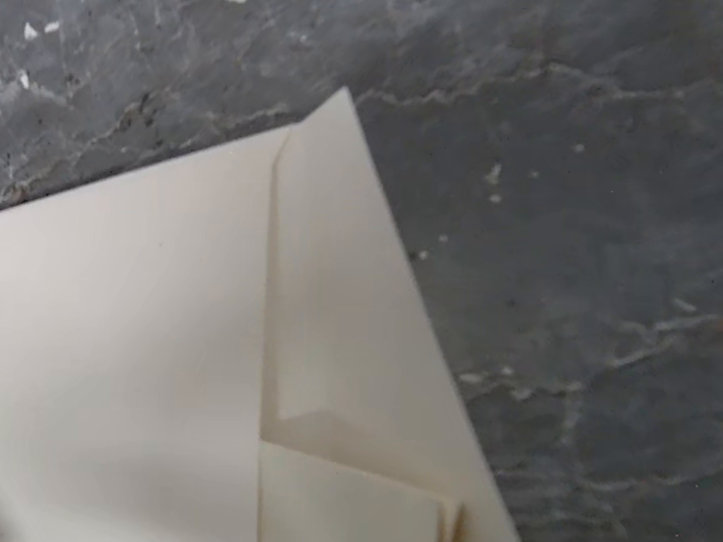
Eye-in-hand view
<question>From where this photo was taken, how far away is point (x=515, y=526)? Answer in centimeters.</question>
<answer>The camera is separated from point (x=515, y=526) by 12.7 cm.</answer>
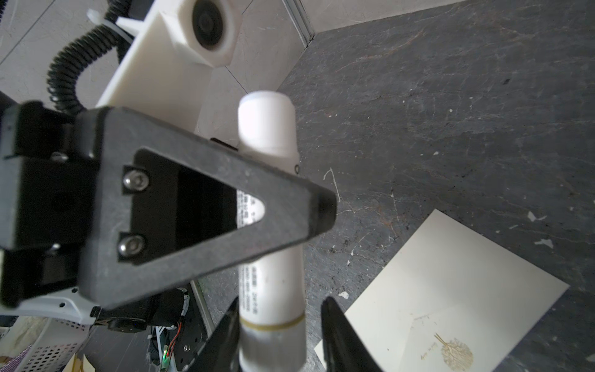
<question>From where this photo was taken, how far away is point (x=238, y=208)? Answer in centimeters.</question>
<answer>The camera is separated from point (x=238, y=208) by 7.8 cm.</answer>
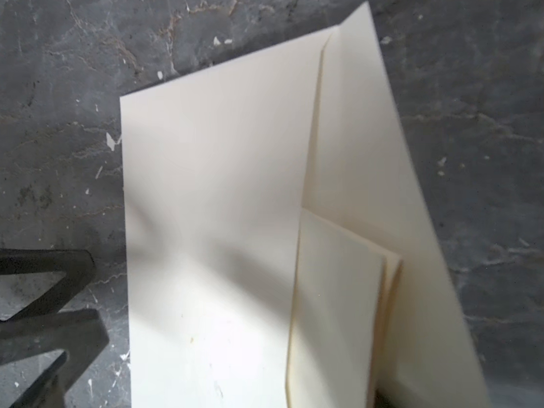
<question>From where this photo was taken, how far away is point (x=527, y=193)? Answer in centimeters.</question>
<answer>The camera is separated from point (x=527, y=193) by 12.6 cm.</answer>
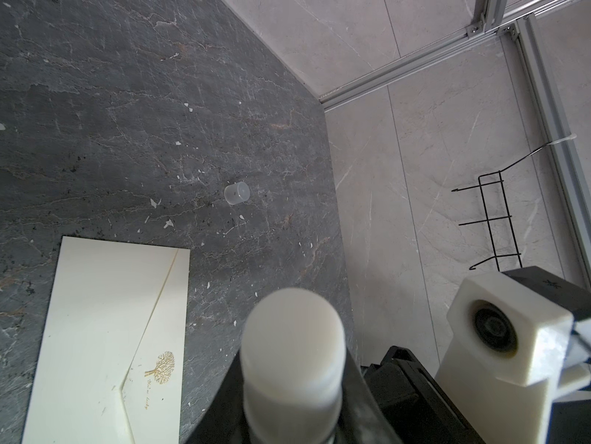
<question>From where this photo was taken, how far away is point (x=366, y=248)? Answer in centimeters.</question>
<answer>The camera is separated from point (x=366, y=248) by 70.6 cm.</answer>
